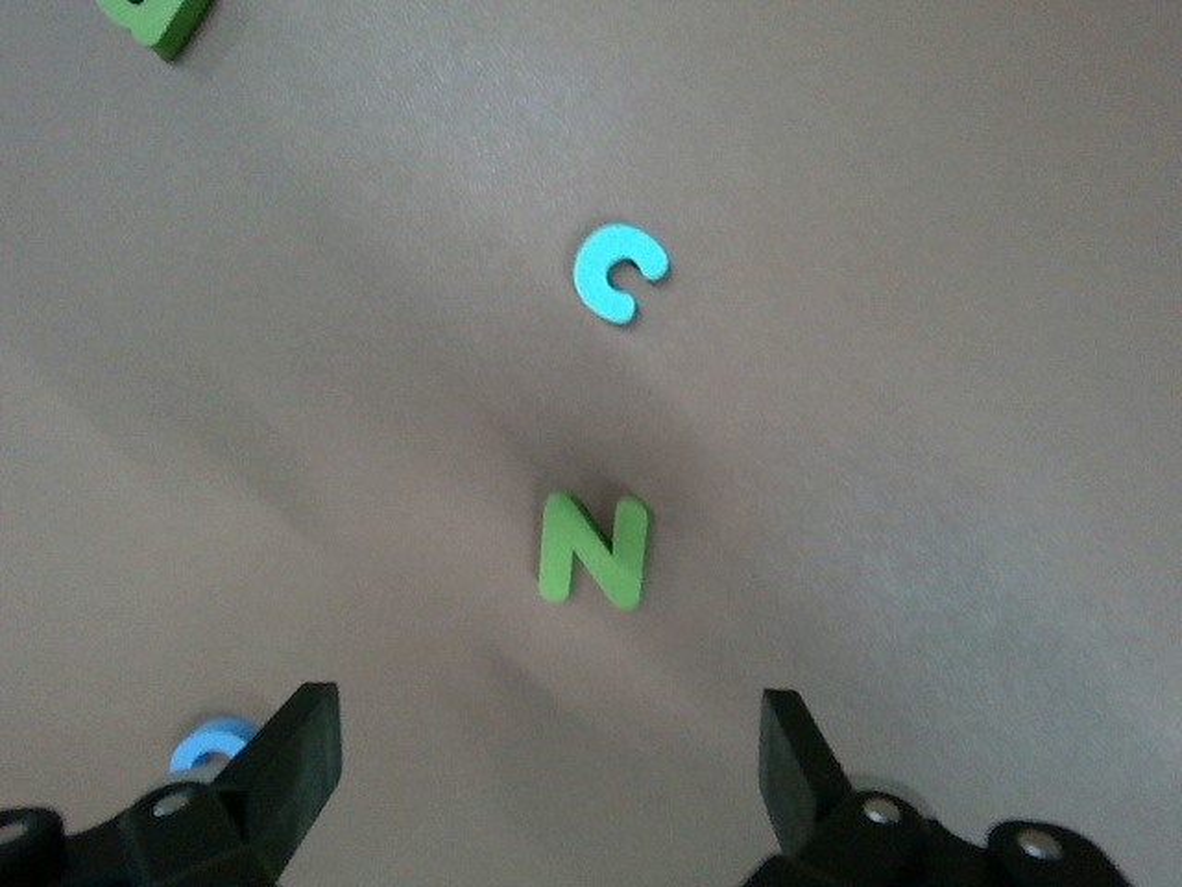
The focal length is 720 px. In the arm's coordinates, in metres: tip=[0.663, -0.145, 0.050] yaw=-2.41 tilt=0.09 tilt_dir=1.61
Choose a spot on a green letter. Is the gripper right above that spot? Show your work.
Green letter: at (614, 562)
Spot straight below the gripper: (572, 629)
Offset right in the image ≈ 0.013 m
Offset up in the image ≈ 0.025 m
Image right, in the arm's axes = (cos(yaw), sin(yaw)) = (cos(-2.41), sin(-2.41)) = (-0.744, -0.668)
Image up, in the arm's axes = (-sin(yaw), cos(yaw)) = (0.668, -0.744)
Move = offset right × image right + offset up × image up = 0.013 × (-0.744, -0.668) + 0.025 × (0.668, -0.744) = (0.007, -0.027) m
Target = tip + move = (0.663, -0.145) + (0.007, -0.027) = (0.670, -0.172) m
Length of the move = √(0.007² + (-0.027)²) = 0.028 m
Lined up (within 0.02 m)? 0.028 ≥ 0.02, so no
